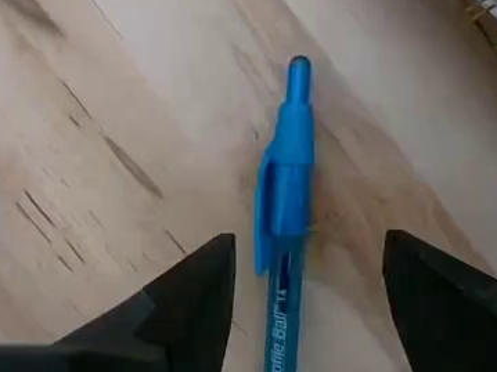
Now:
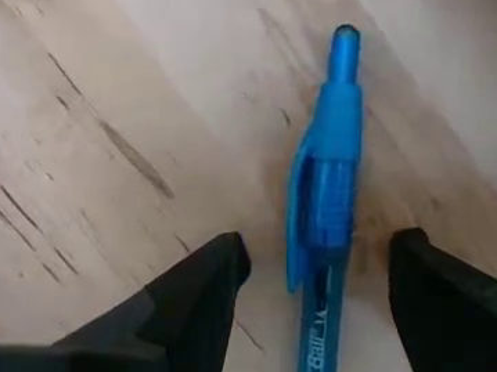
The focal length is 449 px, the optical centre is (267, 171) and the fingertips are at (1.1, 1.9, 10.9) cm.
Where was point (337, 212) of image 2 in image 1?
[294, 206]
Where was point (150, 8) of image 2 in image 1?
[145, 47]
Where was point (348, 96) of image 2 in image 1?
[302, 113]
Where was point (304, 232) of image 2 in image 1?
[268, 224]
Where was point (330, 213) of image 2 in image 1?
[289, 208]
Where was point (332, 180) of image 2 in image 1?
[290, 181]
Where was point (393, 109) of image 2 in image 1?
[343, 124]
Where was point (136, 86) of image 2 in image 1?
[133, 108]
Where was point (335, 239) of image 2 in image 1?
[293, 229]
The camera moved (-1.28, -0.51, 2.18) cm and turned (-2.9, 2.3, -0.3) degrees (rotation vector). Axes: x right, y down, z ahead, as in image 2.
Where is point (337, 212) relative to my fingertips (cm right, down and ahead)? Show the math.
In image 1: (294, 206)
Lens distortion: small
With the camera's turn undone = (294, 206) rotated by (2.9, -2.3, 0.3) degrees = (276, 183)
Shift in x = 276 - 337 = -61 px
Pixels from centre = 276 - 267 = 9 px
Depth = (focal length * move right - pixels from centre * move ahead) / shift = (449 * (-1.28) - 9 * 2.18) / (-61) = (-574.72 - 19.62) / (-61) = -594.34 / (-61) = 9.7 cm
Right of the camera = (x - centre x) * depth / focal length = (337 - 267) * 9.7 / 449 = 1.5 cm
Down from the camera = (y - centre y) * depth / focal length = (212 - 171) * 9.7 / 449 = 0.9 cm
Offset = (right, down, depth) - fingertips = (1.5, 0.9, 9.7) - (1.1, 1.9, 10.9) = (0.4, -1.0, -1.2) cm
Between the fingers? maybe
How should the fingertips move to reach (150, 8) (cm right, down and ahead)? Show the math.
In image 1: (145, 47)
Lens distortion: small
With the camera's turn undone = (145, 47) rotated by (2.9, -2.3, 0.3) degrees = (124, 20)
Shift in x = 124 - 150 = -26 px
Pixels from centre = 124 - 267 = -143 px
Depth = (focal length * move right - pixels from centre * move ahead) / shift = (449 * (-1.28) - (-143) * 2.18) / (-26) = (-574.72 - (-311.74)) / (-26) = -262.98 / (-26) = 10.1 cm
Right of the camera = (x - centre x) * depth / focal length = (150 - 267) * 10.1 / 449 = -2.6 cm
Down from the camera = (y - centre y) * depth / focal length = (8 - 171) * 10.1 / 449 = -3.7 cm
Offset = (right, down, depth) - fingertips = (-2.6, -3.7, 10.1) - (1.1, 1.9, 10.9) = (-3.7, -5.6, -0.8) cm
Between the fingers? no
